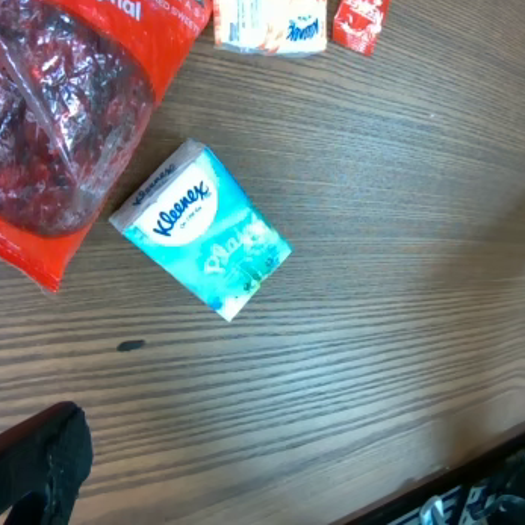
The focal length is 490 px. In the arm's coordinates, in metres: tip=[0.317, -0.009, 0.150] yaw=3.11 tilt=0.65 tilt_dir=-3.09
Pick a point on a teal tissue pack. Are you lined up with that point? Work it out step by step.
Teal tissue pack: at (191, 220)
Spot straight below the gripper: (120, 222)
Error right in the picture ≈ 0.026 m
Error up in the picture ≈ -0.002 m
Picture right, in the arm's axes = (cos(yaw), sin(yaw)) = (cos(3.11), sin(3.11)) = (-1.000, 0.032)
Picture up, in the arm's axes = (-sin(yaw), cos(yaw)) = (-0.032, -1.000)
Move = error right × picture right + error up × picture up = 0.026 × (-1.000, 0.032) + (-0.002) × (-0.032, -1.000) = (-0.026, 0.003) m
Goal = tip + move = (0.317, -0.009) + (-0.026, 0.003) = (0.291, -0.006) m
Length of the move = √((-0.026)² + 0.003²) = 0.026 m
Lined up (within 0.02 m)? 0.026 ≥ 0.02, so no
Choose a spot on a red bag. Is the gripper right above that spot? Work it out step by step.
Red bag: at (12, 71)
Spot straight below the gripper: (120, 222)
Error right in the picture ≈ -0.030 m
Error up in the picture ≈ 0.061 m
Picture right, in the arm's axes = (cos(yaw), sin(yaw)) = (cos(3.11), sin(3.11)) = (-1.000, 0.032)
Picture up, in the arm's axes = (-sin(yaw), cos(yaw)) = (-0.032, -1.000)
Move = error right × picture right + error up × picture up = -0.030 × (-1.000, 0.032) + 0.061 × (-0.032, -1.000) = (0.028, -0.062) m
Goal = tip + move = (0.317, -0.009) + (0.028, -0.062) = (0.345, -0.071) m
Length of the move = √(0.028² + (-0.062)²) = 0.068 m
Lined up (within 0.02 m)? 0.068 ≥ 0.02, so no
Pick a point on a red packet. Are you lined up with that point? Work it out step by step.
Red packet: at (362, 9)
Spot straight below the gripper: (120, 222)
Error right in the picture ≈ 0.140 m
Error up in the picture ≈ 0.085 m
Picture right, in the arm's axes = (cos(yaw), sin(yaw)) = (cos(3.11), sin(3.11)) = (-1.000, 0.032)
Picture up, in the arm's axes = (-sin(yaw), cos(yaw)) = (-0.032, -1.000)
Move = error right × picture right + error up × picture up = 0.140 × (-1.000, 0.032) + 0.085 × (-0.032, -1.000) = (-0.143, -0.081) m
Goal = tip + move = (0.317, -0.009) + (-0.143, -0.081) = (0.174, -0.090) m
Length of the move = √((-0.143)² + (-0.081)²) = 0.164 m
Lined up (within 0.02 m)? 0.164 ≥ 0.02, so no
